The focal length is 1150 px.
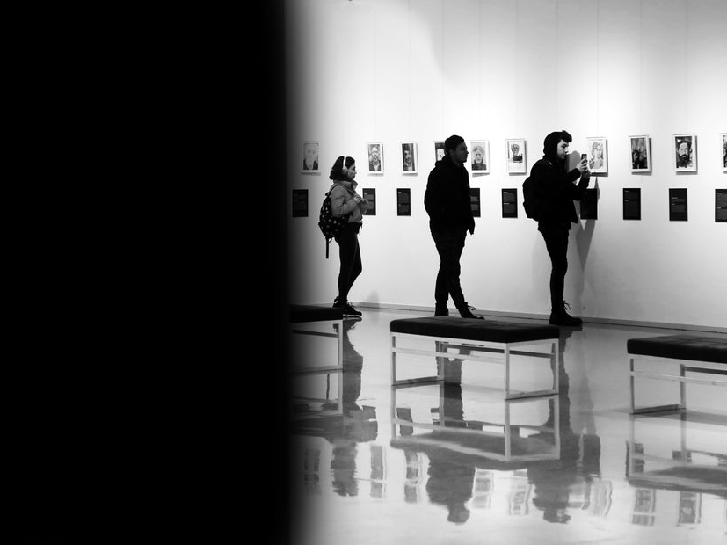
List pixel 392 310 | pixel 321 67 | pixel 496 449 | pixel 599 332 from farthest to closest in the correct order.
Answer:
pixel 392 310, pixel 599 332, pixel 496 449, pixel 321 67

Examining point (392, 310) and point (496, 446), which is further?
point (392, 310)

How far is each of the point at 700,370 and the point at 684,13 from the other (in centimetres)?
708

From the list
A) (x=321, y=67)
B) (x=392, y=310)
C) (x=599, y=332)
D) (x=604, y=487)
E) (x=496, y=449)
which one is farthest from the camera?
(x=392, y=310)

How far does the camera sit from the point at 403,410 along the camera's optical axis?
8.23 meters

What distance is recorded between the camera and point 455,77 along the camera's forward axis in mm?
16005

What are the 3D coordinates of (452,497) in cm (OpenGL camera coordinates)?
(42, -107, -550)

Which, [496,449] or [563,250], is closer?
[496,449]

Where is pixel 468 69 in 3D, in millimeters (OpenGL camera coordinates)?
(1446, 2790, -15834)

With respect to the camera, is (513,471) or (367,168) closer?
(513,471)

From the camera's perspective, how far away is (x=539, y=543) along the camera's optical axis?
458cm

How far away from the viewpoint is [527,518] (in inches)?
198

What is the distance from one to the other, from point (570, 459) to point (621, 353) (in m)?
5.23

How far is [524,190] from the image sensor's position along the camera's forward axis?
14.4 meters

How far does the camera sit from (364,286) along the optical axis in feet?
57.0

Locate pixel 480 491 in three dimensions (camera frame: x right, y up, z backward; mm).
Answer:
(570, -1069, -5627)

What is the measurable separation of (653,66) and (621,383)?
5.60 meters

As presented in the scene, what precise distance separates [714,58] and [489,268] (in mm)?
4163

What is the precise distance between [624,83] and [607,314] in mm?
2842

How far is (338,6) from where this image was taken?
17452 millimetres

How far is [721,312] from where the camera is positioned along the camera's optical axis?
43.4 ft

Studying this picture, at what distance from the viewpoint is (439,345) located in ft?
38.0

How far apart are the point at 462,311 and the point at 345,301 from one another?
194cm
